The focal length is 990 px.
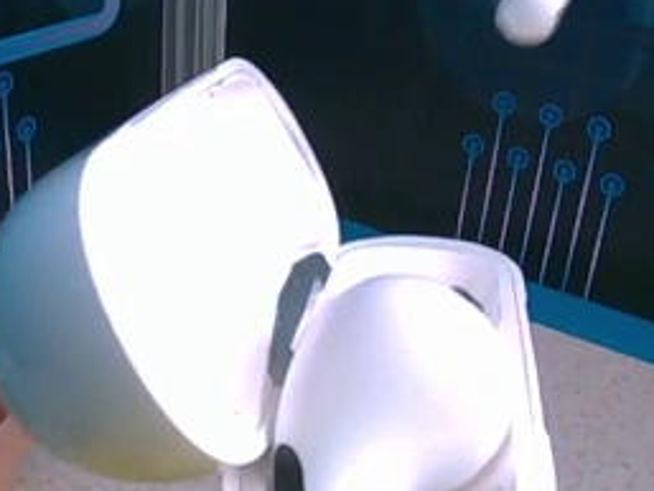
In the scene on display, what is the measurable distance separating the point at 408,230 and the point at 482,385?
74.6 centimetres

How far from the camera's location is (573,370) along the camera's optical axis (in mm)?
657

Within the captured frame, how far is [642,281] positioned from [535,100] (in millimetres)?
156

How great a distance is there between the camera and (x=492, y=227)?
774 mm

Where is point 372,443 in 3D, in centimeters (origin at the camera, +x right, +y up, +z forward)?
(0.3, -1.4, 7.0)

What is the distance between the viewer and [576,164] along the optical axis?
0.719 meters

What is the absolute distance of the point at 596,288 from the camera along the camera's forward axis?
748 mm

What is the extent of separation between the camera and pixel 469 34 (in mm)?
722

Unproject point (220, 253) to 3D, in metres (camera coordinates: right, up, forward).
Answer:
(-0.008, -0.001, 0.075)

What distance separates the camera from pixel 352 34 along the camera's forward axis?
0.771 m

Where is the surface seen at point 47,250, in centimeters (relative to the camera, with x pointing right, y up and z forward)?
(-1.9, 0.0, 6.9)

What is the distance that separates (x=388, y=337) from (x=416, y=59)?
0.699 meters

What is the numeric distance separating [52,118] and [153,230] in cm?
70.1

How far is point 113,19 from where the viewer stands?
30.11 inches

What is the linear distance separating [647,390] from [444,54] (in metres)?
0.285

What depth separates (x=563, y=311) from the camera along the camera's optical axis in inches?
29.15

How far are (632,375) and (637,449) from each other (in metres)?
0.078

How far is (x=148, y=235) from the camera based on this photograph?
71 millimetres
